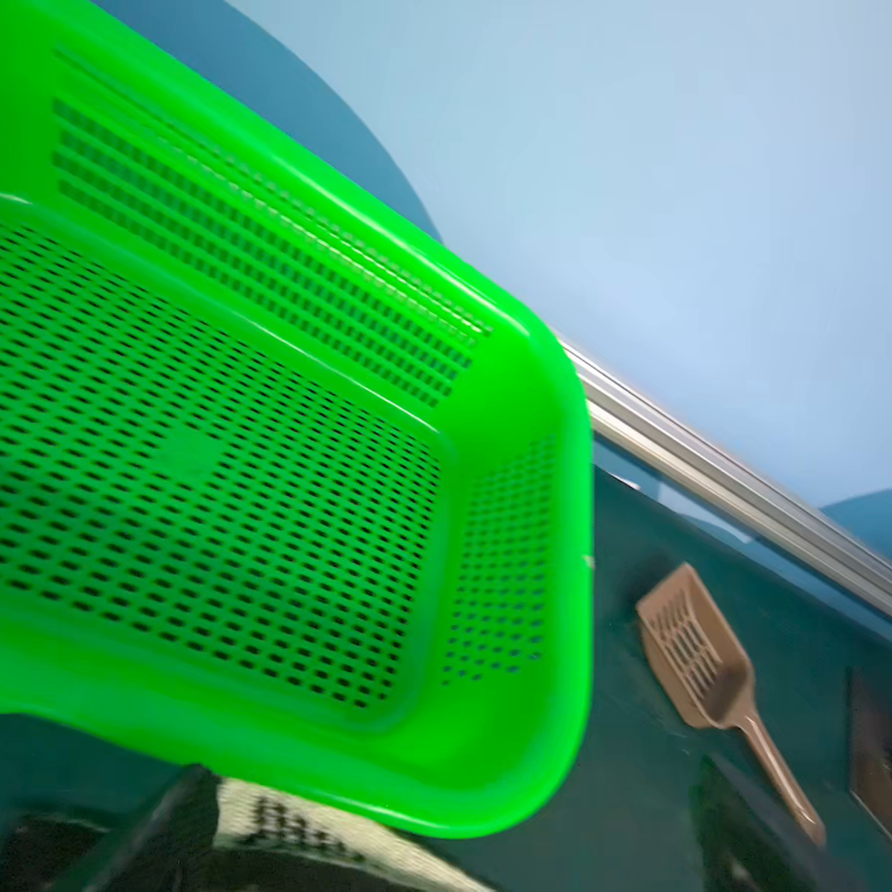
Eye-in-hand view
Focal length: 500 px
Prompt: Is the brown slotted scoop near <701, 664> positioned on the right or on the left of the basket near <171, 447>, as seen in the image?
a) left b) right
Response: b

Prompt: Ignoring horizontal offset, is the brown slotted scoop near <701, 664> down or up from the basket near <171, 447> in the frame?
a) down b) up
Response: a

